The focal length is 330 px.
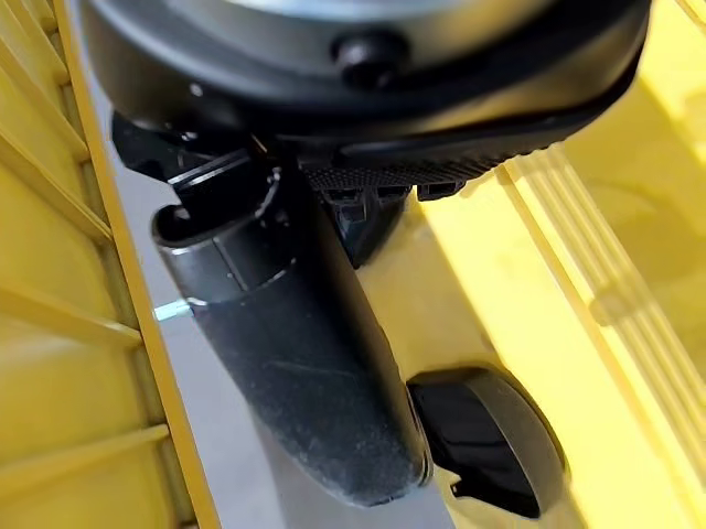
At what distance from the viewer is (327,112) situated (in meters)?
0.049

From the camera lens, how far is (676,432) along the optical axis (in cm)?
19.6

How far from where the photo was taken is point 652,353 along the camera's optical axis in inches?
8.38

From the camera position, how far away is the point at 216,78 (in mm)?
46

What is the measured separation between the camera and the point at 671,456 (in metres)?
0.194

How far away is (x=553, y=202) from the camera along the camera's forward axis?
23.0cm

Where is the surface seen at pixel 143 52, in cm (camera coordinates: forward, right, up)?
(4.3, -2.7, 2.9)

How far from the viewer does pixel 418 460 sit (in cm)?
8.2

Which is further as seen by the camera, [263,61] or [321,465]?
[321,465]

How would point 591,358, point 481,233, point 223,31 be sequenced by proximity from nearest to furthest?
point 223,31 → point 591,358 → point 481,233

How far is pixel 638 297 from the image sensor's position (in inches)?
8.93

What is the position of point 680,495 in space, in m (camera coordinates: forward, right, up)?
(0.190, 0.193, -0.130)

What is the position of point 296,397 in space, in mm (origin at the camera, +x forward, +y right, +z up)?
(65, -11, -24)

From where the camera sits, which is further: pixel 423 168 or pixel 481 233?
pixel 481 233

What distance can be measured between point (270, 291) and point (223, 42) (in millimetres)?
36

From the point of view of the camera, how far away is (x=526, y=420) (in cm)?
28.2

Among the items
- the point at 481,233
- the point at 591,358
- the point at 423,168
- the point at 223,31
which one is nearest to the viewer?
the point at 223,31

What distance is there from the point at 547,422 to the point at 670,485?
8.8cm

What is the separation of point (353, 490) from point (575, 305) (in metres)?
0.199

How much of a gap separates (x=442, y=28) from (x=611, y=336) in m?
0.235

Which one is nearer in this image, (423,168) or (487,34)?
(487,34)

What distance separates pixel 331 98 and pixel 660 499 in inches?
11.44
